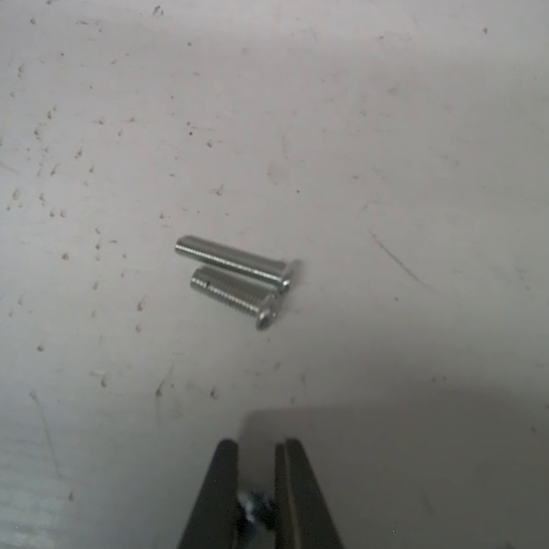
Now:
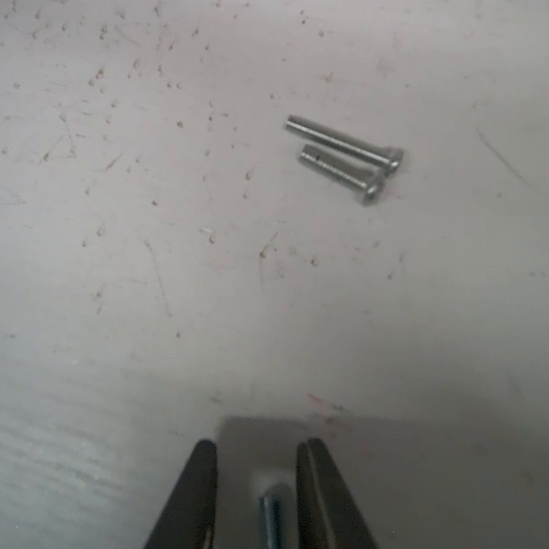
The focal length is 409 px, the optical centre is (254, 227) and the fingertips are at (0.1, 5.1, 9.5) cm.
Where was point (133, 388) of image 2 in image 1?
out of view
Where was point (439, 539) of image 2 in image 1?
out of view
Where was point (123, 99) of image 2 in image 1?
[3, 235]
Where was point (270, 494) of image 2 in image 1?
out of view
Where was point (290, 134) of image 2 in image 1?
[181, 257]
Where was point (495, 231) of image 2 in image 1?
[394, 337]
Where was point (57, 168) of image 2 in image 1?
out of view
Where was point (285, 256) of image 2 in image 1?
[183, 392]
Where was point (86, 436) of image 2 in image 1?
out of view
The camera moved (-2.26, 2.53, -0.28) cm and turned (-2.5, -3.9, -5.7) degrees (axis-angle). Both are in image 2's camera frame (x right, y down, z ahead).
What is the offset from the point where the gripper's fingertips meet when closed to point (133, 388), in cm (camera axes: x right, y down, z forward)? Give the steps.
In image 1: out of view, so can't triangulate
Depth by eye ~ 10.2 cm
Right of the camera ~ -3.0 cm
Down from the camera ~ 3.8 cm
Offset = (right, down, depth) - fingertips = (-3.0, 3.8, 10.2) - (0.1, 5.1, 9.5) = (-3.1, -1.3, 0.7) cm
Between the fingers? maybe
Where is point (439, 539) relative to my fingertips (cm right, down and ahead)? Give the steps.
In image 1: out of view, so can't triangulate
Depth by eye ~ 9.3 cm
Right of the camera ~ 4.2 cm
Down from the camera ~ 6.7 cm
Offset = (right, down, depth) - fingertips = (4.2, 6.7, 9.3) - (0.1, 5.1, 9.5) = (4.1, 1.6, -0.2) cm
Between the fingers? maybe
